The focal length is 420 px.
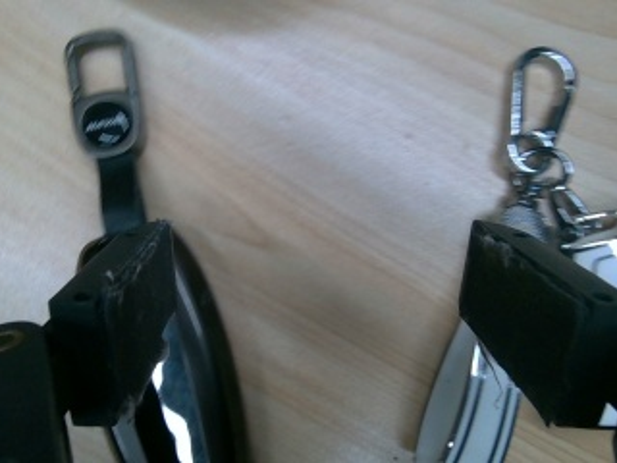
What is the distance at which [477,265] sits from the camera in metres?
0.096

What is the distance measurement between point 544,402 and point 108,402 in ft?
0.240

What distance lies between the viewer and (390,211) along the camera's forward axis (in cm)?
14.1

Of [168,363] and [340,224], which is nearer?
[168,363]

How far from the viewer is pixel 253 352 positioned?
0.133m

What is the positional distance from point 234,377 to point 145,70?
105 millimetres

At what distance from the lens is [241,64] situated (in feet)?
0.458

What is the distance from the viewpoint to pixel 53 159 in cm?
13.2

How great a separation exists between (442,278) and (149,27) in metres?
0.129

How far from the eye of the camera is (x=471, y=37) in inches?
5.82

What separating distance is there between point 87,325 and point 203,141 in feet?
0.284

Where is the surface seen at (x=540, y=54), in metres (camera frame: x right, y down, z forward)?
(0.080, -0.061, 0.149)

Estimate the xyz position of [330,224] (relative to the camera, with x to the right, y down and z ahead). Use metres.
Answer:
(0.007, -0.002, 0.139)

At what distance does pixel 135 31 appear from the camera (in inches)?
5.43

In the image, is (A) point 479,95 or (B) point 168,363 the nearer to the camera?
(B) point 168,363

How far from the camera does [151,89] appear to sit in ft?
0.448

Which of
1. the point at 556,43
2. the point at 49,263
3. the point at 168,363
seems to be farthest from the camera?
the point at 556,43

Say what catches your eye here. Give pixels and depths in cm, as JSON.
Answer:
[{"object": "black key fob", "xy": [186, 384], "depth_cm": 10.1}]
